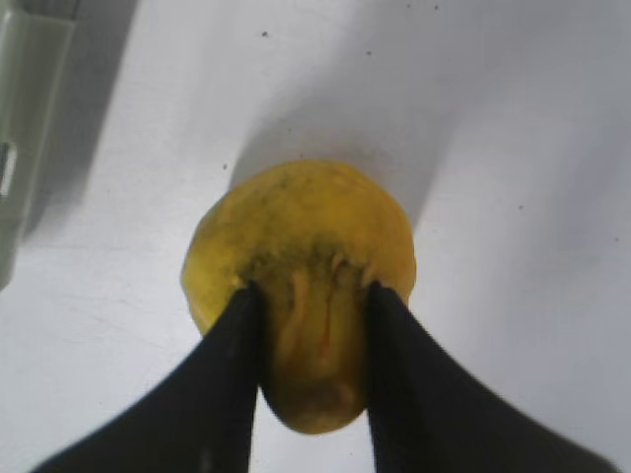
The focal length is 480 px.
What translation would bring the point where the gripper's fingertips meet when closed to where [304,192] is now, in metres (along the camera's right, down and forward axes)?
(-0.003, -0.033, 0.010)

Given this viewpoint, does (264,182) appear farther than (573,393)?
No

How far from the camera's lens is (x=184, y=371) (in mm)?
82

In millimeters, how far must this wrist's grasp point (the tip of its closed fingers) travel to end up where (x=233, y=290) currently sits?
21

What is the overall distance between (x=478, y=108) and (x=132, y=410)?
0.14m

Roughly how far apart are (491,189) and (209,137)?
10.2 cm

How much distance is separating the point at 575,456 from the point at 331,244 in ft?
0.23

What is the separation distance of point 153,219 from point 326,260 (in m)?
0.09

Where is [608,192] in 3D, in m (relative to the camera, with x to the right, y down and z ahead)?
(0.101, -0.009, 0.170)

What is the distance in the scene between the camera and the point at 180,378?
0.08 meters

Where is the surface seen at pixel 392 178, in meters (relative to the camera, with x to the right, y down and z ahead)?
(0.027, -0.014, 0.172)

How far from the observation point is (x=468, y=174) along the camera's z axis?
0.17 metres

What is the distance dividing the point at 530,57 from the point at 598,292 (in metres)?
0.09

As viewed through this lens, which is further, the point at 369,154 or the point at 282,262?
the point at 369,154

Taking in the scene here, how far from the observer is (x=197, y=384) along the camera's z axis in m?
0.08

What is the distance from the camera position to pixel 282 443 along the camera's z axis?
21.0cm

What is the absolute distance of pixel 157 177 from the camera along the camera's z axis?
0.583 ft

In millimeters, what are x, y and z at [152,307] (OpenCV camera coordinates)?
(-66, 36, 194)

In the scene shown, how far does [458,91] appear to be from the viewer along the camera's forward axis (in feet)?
0.53

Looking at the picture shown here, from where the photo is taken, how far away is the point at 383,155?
6.70 inches

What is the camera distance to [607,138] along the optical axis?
16.4 cm

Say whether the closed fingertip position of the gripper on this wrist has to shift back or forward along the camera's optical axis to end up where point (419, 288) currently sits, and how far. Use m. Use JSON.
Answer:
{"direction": "forward", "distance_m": 0.064}

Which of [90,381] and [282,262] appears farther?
[90,381]

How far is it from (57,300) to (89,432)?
0.06 meters

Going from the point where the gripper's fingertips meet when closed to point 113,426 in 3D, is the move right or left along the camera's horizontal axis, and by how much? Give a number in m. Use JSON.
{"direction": "left", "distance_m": 0.027}
